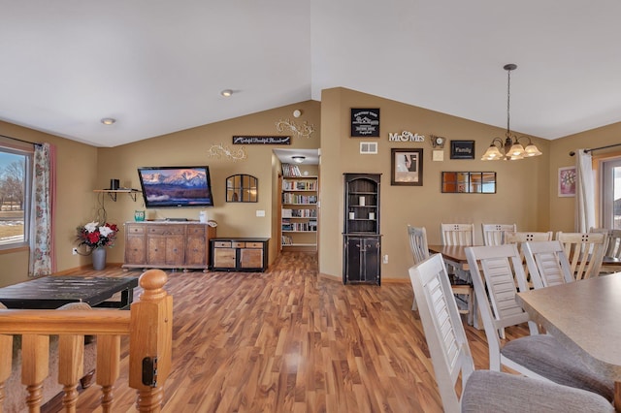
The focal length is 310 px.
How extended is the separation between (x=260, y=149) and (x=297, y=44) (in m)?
2.58

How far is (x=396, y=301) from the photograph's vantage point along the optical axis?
13.0ft

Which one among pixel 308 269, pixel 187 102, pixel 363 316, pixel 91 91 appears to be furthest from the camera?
pixel 308 269

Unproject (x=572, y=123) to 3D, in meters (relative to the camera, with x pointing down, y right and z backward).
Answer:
(-1.20, 3.78, -4.43)

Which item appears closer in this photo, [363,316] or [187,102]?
[363,316]

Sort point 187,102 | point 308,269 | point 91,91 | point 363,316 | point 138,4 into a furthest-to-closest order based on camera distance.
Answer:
1. point 308,269
2. point 187,102
3. point 91,91
4. point 363,316
5. point 138,4

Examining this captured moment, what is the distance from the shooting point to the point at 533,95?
3.96 m

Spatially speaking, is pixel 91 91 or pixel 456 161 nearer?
pixel 91 91

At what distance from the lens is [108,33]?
9.86ft

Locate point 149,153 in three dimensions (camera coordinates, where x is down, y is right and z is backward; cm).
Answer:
(-106, -320, -614)

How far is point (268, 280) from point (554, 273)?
13.0 ft

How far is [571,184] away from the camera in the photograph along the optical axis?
4715mm

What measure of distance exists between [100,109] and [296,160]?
3990mm

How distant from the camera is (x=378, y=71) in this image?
168 inches

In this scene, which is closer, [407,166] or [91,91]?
[91,91]

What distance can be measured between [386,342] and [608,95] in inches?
153

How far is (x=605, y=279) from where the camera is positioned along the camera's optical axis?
60.7 inches

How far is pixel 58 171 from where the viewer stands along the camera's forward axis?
17.2 ft

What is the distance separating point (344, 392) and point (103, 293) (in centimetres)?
224

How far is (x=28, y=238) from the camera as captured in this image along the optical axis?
15.7ft

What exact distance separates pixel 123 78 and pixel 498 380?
15.4 ft

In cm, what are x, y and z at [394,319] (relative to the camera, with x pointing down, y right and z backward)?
(122, 90, -331)

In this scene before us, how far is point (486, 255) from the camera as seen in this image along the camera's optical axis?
1616 millimetres
